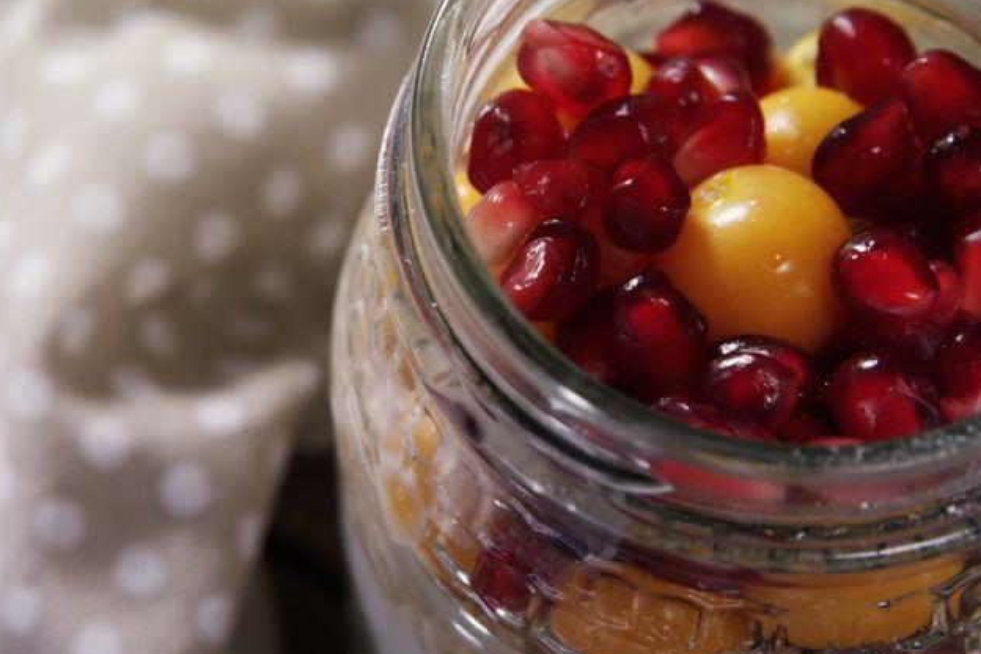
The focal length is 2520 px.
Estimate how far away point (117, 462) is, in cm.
28.3
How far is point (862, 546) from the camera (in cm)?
20.1
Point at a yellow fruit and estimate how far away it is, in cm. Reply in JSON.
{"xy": [854, 604], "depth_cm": 20.9}
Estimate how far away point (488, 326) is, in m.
0.198
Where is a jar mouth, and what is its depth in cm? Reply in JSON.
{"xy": [763, 458], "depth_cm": 19.2}
